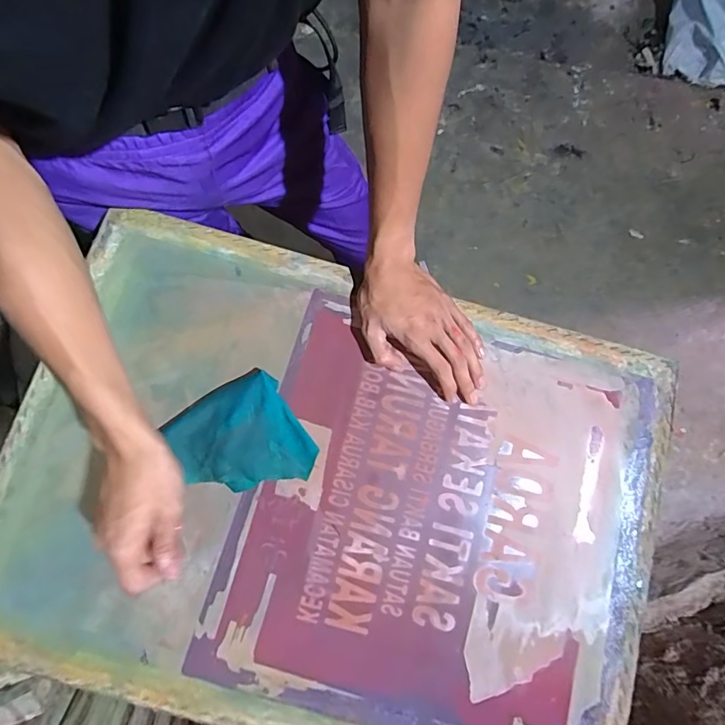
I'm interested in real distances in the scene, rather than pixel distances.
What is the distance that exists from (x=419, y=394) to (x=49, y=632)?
41.1 cm

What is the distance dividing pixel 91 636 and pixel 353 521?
0.848ft

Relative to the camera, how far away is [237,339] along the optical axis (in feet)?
1.659

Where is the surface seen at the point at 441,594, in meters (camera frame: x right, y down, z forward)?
(0.080, 0.224, 0.479)

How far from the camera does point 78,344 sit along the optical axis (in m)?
0.381

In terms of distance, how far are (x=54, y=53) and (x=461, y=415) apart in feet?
1.406

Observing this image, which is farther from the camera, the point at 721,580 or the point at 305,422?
the point at 721,580

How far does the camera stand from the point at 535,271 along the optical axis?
53.67 inches

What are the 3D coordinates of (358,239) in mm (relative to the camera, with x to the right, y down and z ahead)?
(-4, -208, 763)

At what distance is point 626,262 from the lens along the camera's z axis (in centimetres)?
134.7

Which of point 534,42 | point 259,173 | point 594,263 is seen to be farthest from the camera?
point 534,42

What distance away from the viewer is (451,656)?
18.66 inches

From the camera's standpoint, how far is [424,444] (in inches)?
19.62

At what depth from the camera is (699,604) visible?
1032 millimetres

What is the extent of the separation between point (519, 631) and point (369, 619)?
14.7cm

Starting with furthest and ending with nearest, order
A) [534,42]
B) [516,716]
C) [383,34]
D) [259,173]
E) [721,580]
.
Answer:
[534,42], [721,580], [259,173], [516,716], [383,34]

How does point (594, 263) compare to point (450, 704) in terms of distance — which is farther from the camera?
point (594, 263)

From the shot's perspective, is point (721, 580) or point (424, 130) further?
point (721, 580)

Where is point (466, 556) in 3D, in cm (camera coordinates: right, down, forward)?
(10.6, 19.1, 48.5)

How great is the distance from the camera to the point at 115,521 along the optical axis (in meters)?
0.397

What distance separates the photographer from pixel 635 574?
0.479m

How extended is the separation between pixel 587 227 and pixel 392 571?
1.272 m

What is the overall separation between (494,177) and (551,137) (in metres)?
0.245
